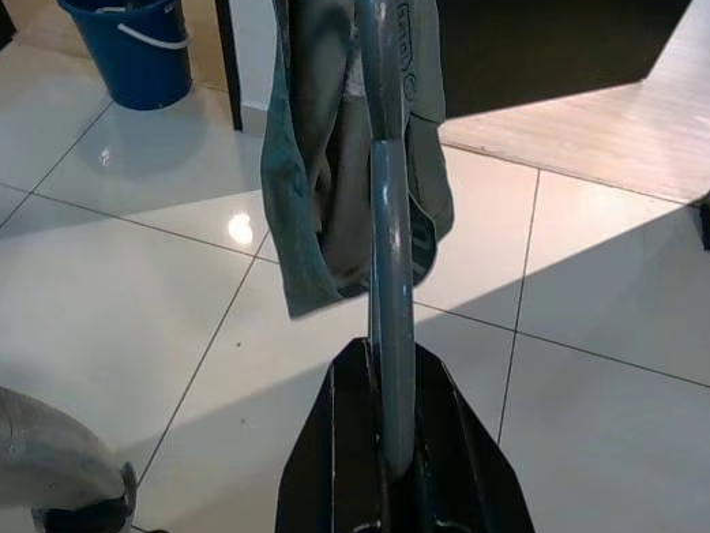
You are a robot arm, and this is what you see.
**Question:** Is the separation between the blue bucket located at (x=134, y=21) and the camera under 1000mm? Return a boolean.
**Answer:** False

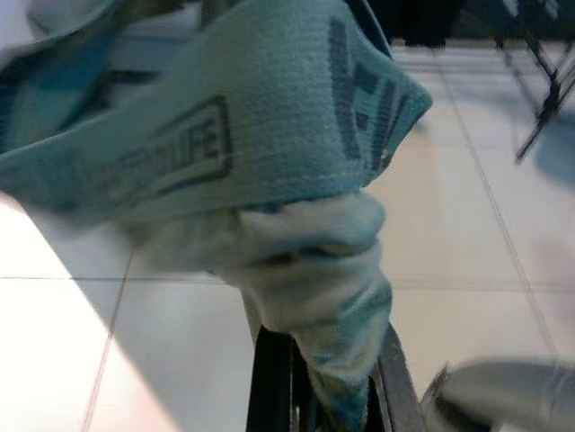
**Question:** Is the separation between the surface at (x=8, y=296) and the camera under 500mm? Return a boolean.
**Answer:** False

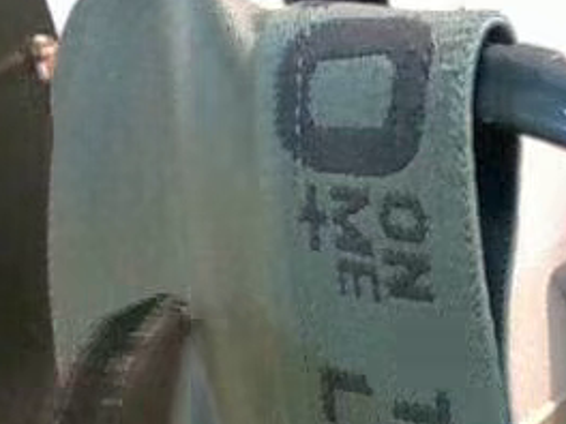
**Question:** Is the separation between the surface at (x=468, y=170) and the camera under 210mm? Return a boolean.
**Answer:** True

